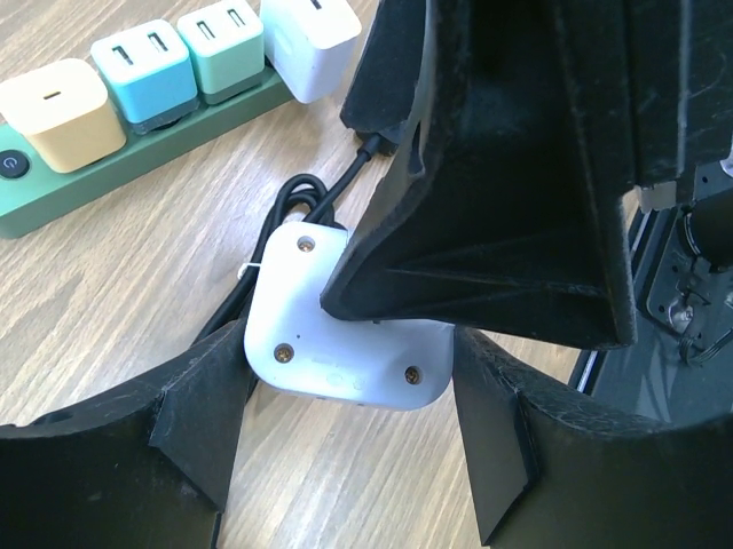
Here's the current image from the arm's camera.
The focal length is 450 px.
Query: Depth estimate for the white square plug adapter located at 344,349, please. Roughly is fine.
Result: 0.13 metres
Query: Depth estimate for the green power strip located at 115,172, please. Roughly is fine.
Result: 0.26 metres
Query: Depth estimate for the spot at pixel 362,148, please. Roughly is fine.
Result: 0.30 metres
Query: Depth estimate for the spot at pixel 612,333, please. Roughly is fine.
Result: 0.09 metres
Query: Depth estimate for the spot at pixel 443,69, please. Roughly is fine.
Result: 0.05 metres
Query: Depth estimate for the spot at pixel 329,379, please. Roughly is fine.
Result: 0.13 metres
